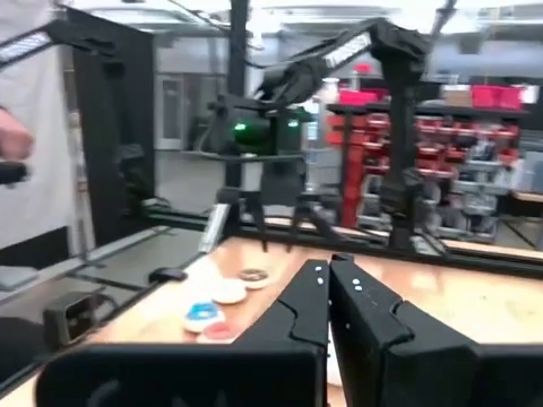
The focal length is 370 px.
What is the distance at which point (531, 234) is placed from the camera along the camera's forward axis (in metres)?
2.969

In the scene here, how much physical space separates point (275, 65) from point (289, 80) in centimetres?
4.0

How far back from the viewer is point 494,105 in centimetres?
193.2

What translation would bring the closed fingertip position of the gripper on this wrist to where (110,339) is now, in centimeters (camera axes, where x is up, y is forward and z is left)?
(-13.7, 31.8, 20.1)

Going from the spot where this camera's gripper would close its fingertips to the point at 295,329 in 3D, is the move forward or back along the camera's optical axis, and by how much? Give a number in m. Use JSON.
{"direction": "back", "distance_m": 0.046}

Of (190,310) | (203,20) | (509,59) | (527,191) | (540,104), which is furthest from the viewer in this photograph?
(203,20)

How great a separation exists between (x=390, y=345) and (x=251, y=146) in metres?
0.458

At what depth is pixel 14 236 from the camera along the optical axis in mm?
2256

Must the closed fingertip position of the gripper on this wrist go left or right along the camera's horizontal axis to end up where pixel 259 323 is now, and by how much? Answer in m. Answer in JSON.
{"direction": "left", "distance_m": 0.019}

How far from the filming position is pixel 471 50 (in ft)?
13.012

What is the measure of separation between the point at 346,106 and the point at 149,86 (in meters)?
1.586

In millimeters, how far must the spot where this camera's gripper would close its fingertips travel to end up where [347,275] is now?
20

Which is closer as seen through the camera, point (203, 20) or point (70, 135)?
point (70, 135)

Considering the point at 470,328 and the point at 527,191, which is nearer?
the point at 470,328

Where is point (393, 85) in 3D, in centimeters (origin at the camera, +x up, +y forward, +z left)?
(20.8, 63.1, -21.4)

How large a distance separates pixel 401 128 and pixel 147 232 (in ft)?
10.181

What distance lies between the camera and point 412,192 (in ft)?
2.175

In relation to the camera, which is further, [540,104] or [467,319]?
[540,104]

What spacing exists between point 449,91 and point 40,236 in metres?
2.687

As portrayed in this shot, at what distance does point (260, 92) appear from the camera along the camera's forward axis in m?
0.511

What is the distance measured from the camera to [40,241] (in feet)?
7.955

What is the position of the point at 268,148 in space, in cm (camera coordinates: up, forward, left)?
(7.7, 51.4, 0.3)

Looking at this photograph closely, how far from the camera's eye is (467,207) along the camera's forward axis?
201.4 cm

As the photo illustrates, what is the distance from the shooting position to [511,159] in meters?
1.959

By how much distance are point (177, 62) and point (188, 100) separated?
476 millimetres

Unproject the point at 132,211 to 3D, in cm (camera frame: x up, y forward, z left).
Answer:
(-2.1, 90.2, 33.4)

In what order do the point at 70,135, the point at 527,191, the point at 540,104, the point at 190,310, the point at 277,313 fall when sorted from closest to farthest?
the point at 277,313
the point at 190,310
the point at 527,191
the point at 70,135
the point at 540,104
